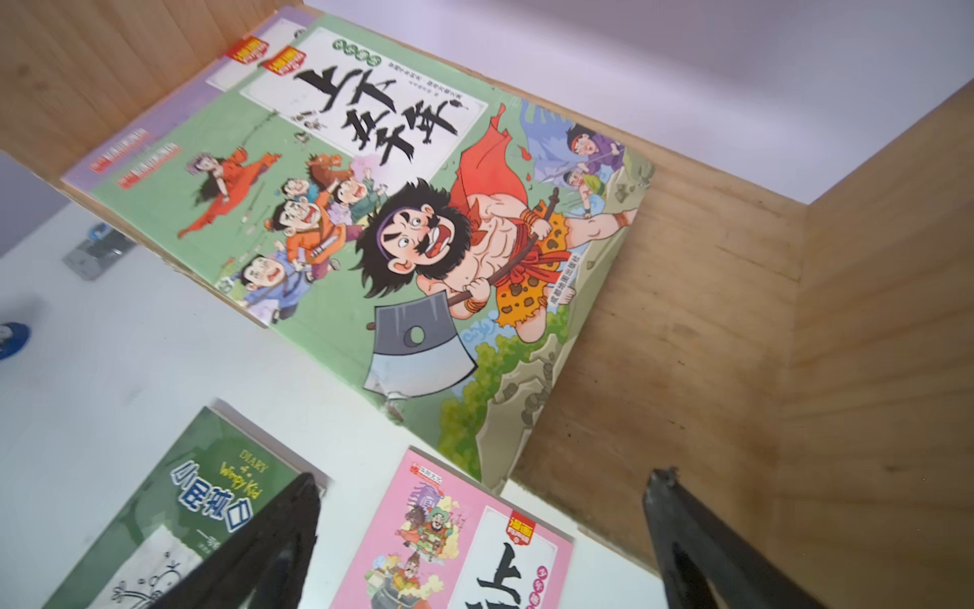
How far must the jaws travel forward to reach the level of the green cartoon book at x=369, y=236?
97mm

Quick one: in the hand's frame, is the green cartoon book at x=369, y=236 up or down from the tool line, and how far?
39mm up

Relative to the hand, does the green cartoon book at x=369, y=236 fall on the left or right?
Left

